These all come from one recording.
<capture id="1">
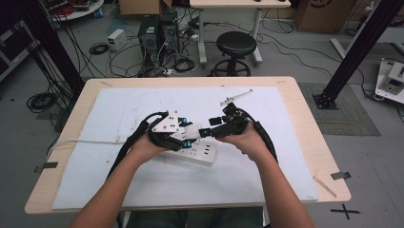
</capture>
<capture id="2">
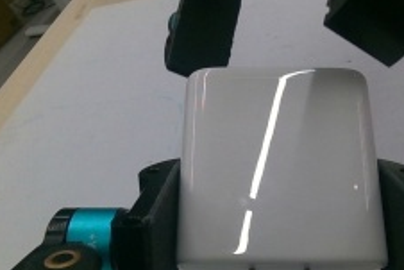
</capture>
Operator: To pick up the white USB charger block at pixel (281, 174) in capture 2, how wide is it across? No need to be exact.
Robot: about 5 centimetres
